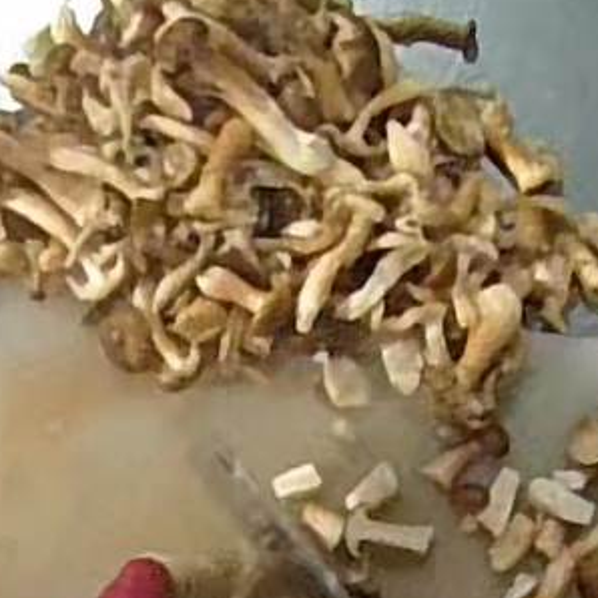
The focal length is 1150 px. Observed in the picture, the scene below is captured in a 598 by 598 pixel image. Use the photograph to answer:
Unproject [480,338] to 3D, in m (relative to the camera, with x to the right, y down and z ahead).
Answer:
(0.084, 0.019, 0.539)

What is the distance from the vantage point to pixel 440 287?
544 mm

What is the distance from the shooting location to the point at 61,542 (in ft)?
1.778

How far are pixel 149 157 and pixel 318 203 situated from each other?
3.22 inches

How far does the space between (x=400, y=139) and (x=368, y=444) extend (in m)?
0.145

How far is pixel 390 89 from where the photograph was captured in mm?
574

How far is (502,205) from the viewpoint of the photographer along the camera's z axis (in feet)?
1.870

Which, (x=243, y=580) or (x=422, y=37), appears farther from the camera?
(x=422, y=37)

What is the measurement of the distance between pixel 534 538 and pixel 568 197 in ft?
0.560

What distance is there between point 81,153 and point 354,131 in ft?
0.426

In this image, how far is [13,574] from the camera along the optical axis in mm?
537

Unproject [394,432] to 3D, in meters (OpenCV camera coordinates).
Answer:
(0.045, 0.064, 0.547)

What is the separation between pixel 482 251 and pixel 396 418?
0.287 feet

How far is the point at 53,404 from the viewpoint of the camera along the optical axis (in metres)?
0.547

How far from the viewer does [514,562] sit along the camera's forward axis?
53.8 cm

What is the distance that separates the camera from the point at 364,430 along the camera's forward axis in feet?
1.801

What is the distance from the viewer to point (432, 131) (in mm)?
569

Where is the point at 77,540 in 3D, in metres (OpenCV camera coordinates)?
(-0.107, 0.117, 0.543)

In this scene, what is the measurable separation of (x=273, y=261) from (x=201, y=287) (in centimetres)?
3.6
